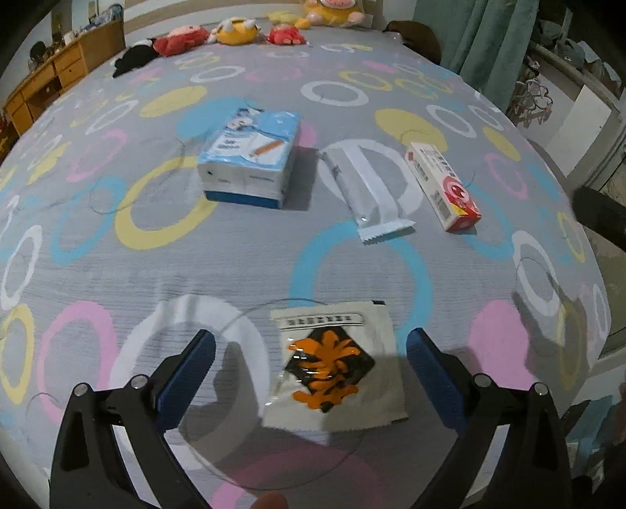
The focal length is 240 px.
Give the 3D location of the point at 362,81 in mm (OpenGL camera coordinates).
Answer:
(98, 336, -344)

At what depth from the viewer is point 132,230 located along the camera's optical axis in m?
0.153

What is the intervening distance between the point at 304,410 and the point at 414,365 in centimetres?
5.8

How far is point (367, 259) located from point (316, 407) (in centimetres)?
10.2

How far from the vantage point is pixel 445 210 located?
18.2cm

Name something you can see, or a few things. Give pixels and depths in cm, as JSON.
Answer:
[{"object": "sachet", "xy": [333, 360], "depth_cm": 11.4}]

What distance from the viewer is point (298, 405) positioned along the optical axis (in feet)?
0.337

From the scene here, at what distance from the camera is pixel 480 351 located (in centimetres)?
13.4

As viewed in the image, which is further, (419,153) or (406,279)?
(419,153)

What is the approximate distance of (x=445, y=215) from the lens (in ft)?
0.603

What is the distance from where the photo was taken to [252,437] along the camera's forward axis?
100 mm

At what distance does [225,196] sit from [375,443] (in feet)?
0.637

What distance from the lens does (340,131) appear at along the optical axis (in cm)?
23.8

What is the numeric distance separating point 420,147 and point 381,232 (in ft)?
0.395

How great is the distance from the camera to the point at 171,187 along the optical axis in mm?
177

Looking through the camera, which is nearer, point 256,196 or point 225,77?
point 256,196

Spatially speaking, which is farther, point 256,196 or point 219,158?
point 256,196

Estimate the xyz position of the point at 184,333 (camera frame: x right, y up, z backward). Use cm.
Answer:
(-7.4, -4.1, -12.3)
